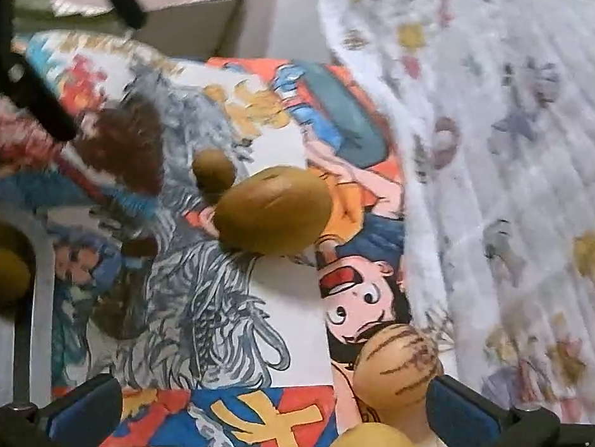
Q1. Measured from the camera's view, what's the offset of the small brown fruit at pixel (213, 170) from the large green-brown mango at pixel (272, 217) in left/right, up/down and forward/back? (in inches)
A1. left 1.5; up 1.3; forward 0.9

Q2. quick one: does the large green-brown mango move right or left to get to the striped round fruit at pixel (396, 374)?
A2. right

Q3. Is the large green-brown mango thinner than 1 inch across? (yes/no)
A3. No.

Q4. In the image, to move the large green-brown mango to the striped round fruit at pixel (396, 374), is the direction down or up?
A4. down

